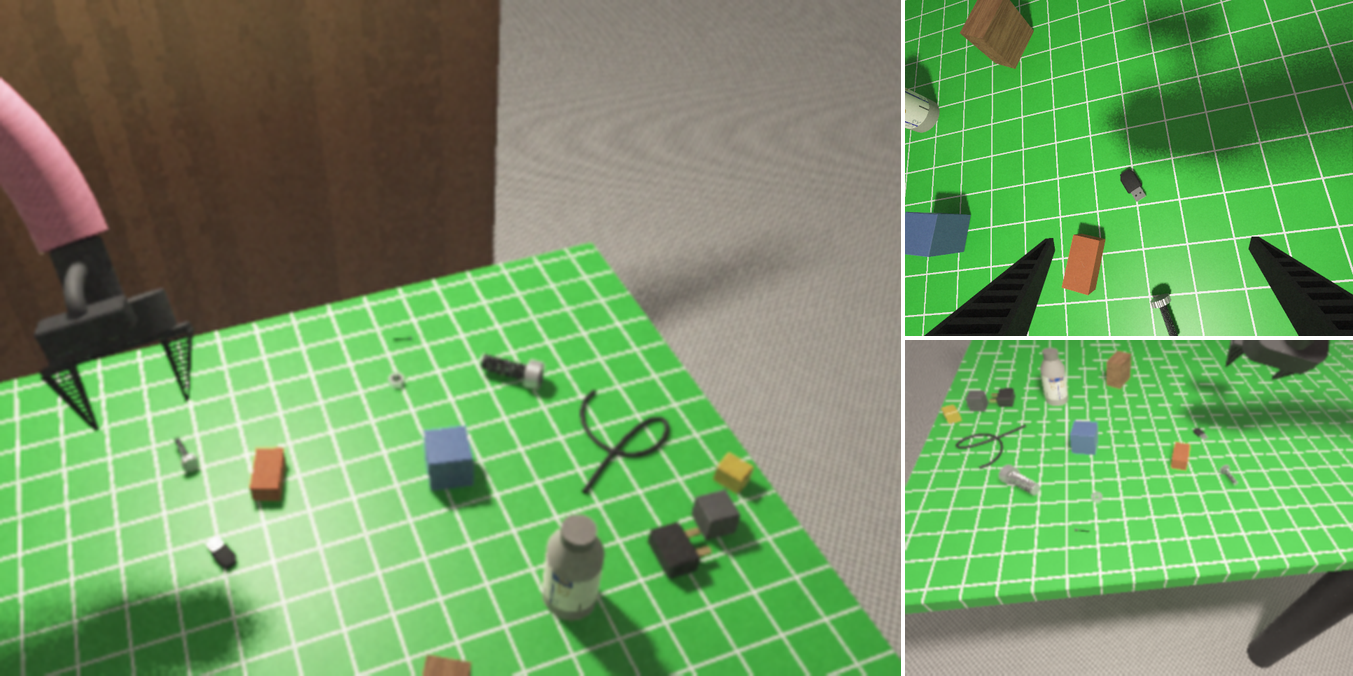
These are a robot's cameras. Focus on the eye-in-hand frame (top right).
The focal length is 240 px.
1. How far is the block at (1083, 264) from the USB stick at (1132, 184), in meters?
Somewhere around 0.092 m.
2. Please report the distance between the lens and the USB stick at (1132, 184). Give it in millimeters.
I'd say 255 mm.
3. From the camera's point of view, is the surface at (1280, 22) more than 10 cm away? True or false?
true
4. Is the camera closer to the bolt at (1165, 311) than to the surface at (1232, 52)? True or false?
true
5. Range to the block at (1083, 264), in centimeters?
Roughly 23.5 cm from the viewpoint.
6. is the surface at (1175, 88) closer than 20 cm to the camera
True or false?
false
